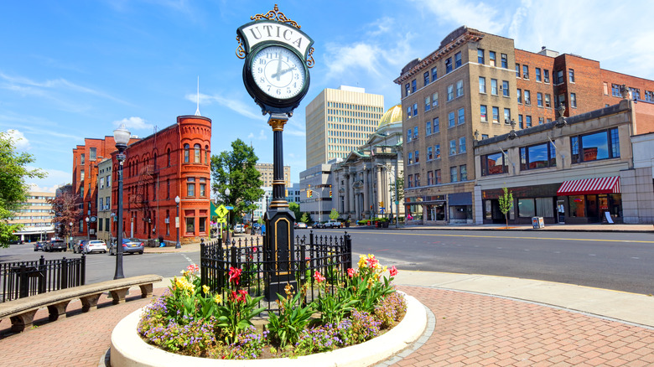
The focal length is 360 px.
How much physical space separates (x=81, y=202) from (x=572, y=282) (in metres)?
78.9

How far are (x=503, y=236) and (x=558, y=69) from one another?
35231mm

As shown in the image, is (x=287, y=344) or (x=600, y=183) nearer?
(x=287, y=344)

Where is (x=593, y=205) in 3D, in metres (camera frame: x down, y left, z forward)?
(1.95, -23.42, 32.06)

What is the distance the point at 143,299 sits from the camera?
9.63m

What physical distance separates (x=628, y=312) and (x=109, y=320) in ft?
31.8

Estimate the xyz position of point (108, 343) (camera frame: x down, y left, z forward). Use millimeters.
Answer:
(2619, 3563, 5945)

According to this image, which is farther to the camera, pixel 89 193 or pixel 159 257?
pixel 89 193

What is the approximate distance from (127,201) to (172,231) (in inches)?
633

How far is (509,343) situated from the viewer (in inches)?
201

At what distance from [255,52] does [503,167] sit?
39.0 meters

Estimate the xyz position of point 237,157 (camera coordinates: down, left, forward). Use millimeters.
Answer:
(-3405, 11889, 48531)

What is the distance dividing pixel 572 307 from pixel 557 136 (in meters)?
33.5

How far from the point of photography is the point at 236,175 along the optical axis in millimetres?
46875

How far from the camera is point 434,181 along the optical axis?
5025 cm

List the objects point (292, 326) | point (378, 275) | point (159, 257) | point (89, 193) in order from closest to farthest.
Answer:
point (292, 326), point (378, 275), point (159, 257), point (89, 193)

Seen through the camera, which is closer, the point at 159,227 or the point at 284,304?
the point at 284,304

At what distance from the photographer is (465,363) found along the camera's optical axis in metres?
4.50

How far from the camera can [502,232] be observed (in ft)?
98.1

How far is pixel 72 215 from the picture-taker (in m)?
63.5

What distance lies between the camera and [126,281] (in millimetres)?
9148

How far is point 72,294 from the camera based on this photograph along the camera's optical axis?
7.82 meters

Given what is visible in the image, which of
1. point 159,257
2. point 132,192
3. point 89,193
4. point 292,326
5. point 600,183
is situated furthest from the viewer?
point 89,193
